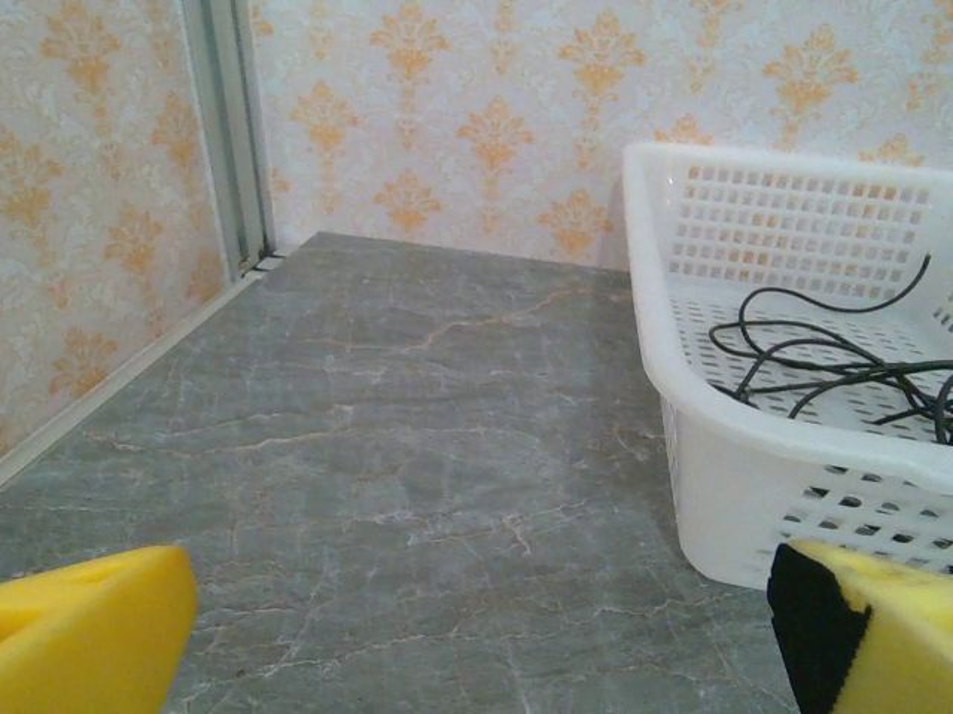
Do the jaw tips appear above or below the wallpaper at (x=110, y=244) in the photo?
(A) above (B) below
(B)

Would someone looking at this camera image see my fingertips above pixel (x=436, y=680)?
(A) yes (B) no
(A)

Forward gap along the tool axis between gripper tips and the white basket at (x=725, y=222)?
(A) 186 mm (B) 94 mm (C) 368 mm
(C)

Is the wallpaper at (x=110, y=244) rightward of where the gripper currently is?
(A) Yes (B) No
(B)

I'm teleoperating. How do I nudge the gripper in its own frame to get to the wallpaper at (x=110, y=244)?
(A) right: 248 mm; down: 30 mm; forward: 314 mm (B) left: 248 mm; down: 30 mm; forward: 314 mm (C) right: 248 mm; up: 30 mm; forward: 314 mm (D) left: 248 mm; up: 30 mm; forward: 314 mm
(B)

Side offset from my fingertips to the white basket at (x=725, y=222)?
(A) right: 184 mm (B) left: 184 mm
(A)

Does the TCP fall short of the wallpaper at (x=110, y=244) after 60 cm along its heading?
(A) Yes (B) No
(B)

